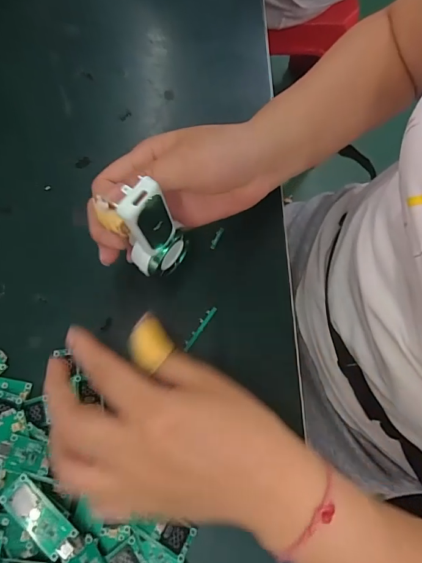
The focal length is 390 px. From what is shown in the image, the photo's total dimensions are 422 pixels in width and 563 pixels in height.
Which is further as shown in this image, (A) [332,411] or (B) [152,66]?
(A) [332,411]

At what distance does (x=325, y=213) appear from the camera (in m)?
0.431

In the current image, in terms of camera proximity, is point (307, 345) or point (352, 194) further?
point (352, 194)

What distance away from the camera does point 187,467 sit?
189 mm

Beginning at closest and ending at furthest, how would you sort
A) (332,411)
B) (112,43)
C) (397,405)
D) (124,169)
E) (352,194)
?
1. (124,169)
2. (397,405)
3. (112,43)
4. (332,411)
5. (352,194)

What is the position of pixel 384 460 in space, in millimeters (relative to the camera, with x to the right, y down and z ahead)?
(162, 166, 388)

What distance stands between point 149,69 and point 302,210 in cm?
24.4

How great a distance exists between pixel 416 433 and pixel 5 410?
29.6 cm

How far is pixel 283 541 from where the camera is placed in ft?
0.661

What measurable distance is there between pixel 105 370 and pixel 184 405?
47mm

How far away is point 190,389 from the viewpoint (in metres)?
0.208

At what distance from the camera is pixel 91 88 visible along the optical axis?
335 millimetres

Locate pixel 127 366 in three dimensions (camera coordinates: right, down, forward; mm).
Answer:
(-45, 44, 207)

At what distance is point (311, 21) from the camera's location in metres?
0.707

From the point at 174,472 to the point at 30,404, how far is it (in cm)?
12.5

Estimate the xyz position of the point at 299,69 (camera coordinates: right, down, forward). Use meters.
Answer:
(0.314, -0.757, 1.318)

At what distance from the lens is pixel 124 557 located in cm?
24.5

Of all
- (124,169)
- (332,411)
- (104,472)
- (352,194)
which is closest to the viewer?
(104,472)

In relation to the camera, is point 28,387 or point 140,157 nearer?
point 140,157

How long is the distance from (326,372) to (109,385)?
0.799ft

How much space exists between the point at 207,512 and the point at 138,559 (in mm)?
80

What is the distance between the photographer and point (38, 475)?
0.242 metres

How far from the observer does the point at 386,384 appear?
0.316 m
